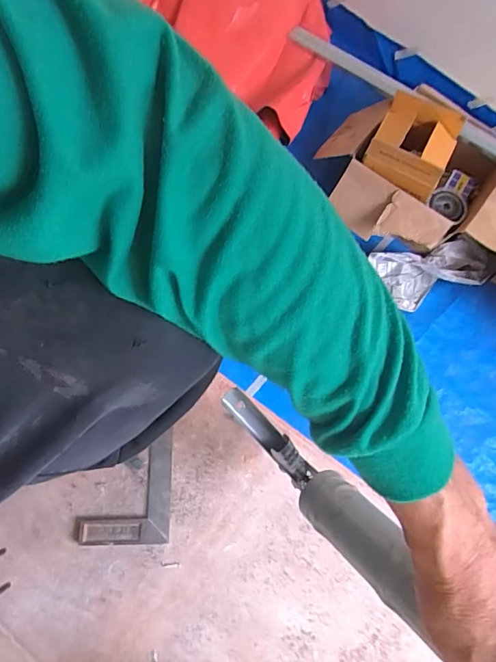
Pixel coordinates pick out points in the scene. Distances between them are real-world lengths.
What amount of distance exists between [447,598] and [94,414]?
21.3 centimetres

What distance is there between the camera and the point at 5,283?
0.215 m

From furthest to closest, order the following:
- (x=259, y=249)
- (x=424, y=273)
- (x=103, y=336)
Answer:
1. (x=424, y=273)
2. (x=103, y=336)
3. (x=259, y=249)

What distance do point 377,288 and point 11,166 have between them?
0.164m

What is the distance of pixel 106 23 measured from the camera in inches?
5.84

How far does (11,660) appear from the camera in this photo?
1.625 ft

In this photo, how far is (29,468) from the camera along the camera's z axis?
246 millimetres

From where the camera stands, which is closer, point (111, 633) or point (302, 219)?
point (302, 219)

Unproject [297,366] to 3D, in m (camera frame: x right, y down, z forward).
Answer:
(0.023, 0.016, 0.210)

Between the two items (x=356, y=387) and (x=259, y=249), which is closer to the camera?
(x=259, y=249)

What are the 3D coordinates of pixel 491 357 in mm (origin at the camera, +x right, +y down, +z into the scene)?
(680, 73, 1280)

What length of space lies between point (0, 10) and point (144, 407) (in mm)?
175

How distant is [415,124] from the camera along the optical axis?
3.880ft

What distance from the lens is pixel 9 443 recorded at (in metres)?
0.248

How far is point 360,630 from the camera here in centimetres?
50.4

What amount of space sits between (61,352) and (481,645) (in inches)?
10.50

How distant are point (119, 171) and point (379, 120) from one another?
1260 mm

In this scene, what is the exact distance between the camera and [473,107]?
136.7 centimetres

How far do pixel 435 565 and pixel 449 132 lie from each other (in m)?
1.211

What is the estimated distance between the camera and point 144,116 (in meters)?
0.160

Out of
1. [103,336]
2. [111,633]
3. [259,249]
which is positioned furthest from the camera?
[111,633]

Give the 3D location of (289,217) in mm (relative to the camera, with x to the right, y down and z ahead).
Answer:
(17, -47, 190)

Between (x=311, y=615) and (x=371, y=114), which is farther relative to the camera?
(x=371, y=114)
